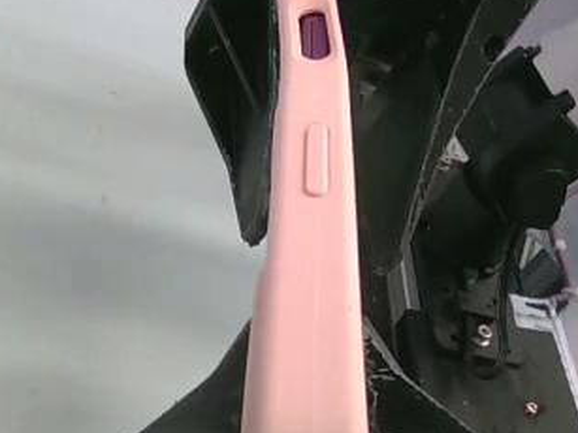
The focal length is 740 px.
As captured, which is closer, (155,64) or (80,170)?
(80,170)

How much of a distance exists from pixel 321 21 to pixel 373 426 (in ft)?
0.256

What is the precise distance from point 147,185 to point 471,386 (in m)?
0.240

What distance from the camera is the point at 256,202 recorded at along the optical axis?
213mm

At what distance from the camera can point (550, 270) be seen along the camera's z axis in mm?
551

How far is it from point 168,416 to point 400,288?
0.408m

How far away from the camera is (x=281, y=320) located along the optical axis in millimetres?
86

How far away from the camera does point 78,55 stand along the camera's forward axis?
540mm

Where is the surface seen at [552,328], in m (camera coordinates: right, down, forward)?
(0.191, 0.081, 0.522)

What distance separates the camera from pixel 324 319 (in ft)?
0.281

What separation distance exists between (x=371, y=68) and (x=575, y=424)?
0.316 metres

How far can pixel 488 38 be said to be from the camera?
23.4 cm

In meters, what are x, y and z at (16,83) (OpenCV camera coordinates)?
(-0.180, -0.088, 0.496)

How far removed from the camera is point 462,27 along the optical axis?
0.756 feet

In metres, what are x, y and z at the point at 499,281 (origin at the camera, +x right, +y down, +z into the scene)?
(0.146, 0.045, 0.502)

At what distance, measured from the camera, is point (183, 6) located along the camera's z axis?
0.642 meters

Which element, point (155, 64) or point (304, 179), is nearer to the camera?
point (304, 179)

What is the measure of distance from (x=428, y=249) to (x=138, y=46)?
271 mm

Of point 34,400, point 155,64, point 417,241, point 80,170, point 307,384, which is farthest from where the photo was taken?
point 155,64

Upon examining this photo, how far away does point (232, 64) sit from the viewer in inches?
9.39

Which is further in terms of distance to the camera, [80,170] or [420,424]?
[80,170]

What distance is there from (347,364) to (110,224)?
0.377m

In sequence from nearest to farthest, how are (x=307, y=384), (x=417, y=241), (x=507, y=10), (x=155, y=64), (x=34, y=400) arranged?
(x=307, y=384)
(x=507, y=10)
(x=34, y=400)
(x=417, y=241)
(x=155, y=64)
